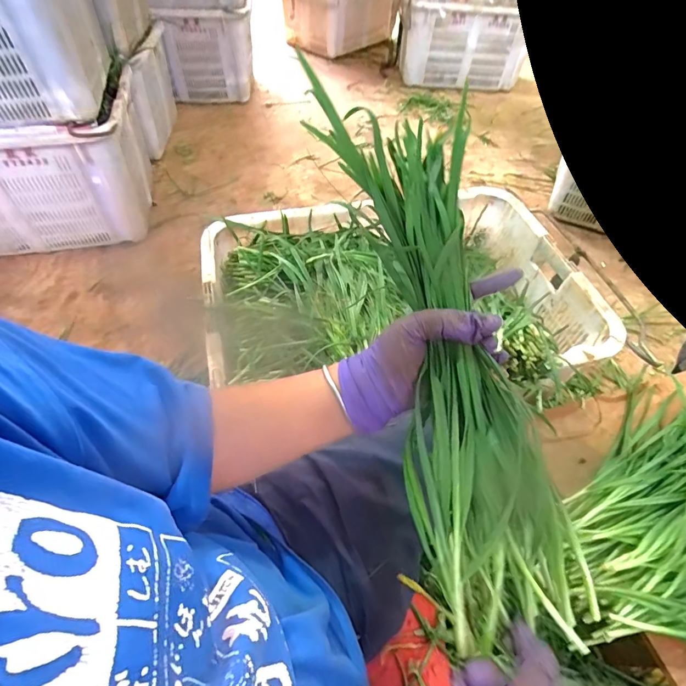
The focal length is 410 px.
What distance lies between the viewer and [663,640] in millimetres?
485

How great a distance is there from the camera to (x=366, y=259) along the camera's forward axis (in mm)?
792

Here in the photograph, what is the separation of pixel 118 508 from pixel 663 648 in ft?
2.084

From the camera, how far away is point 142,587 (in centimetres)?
18.1

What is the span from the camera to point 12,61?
2.990 ft

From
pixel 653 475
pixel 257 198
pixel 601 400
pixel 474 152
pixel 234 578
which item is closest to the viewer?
pixel 234 578

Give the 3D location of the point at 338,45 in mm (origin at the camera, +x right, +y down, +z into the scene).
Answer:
(-21, -1526, 2081)

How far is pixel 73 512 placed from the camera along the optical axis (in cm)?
17.8

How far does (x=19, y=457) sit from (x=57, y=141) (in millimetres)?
1073

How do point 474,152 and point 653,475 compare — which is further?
point 474,152

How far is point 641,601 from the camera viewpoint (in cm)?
46.2

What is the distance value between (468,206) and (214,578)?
2.902 ft

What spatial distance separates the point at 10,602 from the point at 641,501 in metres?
0.652

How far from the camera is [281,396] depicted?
344mm

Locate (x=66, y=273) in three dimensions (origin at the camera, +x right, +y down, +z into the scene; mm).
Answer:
(-809, -203, 1186)

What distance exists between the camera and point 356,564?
38.9 cm

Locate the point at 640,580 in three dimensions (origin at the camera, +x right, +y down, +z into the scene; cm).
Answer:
(34.9, 27.9, 47.7)

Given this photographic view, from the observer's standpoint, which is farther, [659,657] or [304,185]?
[304,185]

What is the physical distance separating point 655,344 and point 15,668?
1.412m

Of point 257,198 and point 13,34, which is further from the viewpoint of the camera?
point 257,198

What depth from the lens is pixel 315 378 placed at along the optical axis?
0.348 m

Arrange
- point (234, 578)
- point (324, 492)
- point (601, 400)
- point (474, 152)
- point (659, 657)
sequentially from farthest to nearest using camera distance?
point (474, 152), point (601, 400), point (659, 657), point (324, 492), point (234, 578)

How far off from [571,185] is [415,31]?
1.179 metres
